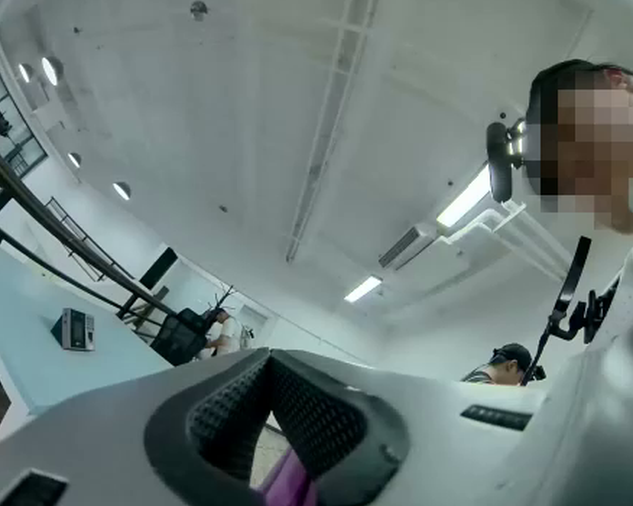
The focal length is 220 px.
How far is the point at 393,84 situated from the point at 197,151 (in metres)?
3.443

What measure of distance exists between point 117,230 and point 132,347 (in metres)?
5.209

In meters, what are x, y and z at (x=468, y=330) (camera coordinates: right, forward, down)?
(2.406, 3.120, 1.224)

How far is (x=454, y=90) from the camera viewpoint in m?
1.569

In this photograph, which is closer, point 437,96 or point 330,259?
point 437,96

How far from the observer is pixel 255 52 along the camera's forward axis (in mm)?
1815

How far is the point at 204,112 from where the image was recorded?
2638 millimetres

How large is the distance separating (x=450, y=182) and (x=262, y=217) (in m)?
3.379

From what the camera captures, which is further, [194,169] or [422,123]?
[194,169]

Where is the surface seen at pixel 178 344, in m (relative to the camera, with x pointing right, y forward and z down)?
(-1.394, 1.915, 0.999)

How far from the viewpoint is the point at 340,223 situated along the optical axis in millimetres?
3542

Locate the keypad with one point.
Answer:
(74, 327)

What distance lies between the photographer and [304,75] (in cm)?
193.9

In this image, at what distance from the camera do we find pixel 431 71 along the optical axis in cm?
151.3

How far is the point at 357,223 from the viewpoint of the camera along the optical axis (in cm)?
338.4

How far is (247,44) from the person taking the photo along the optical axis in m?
1.736

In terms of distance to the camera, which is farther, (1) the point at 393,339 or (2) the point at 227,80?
(1) the point at 393,339

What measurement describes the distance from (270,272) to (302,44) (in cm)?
429.8
